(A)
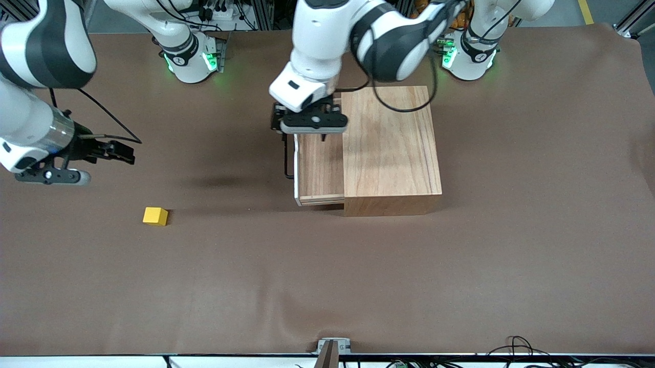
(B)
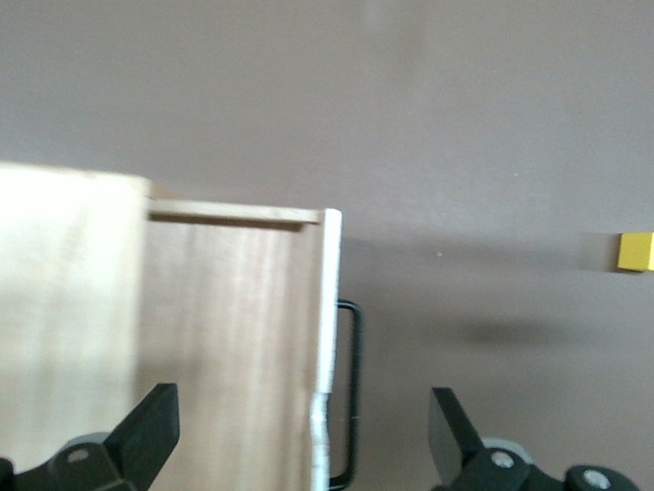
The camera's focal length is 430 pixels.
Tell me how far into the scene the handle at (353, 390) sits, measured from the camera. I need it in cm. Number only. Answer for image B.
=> 51.9
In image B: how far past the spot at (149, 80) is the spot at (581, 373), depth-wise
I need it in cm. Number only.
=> 10.0
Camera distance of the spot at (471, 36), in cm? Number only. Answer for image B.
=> 54.7
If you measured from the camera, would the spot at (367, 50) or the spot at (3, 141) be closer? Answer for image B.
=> spot at (3, 141)
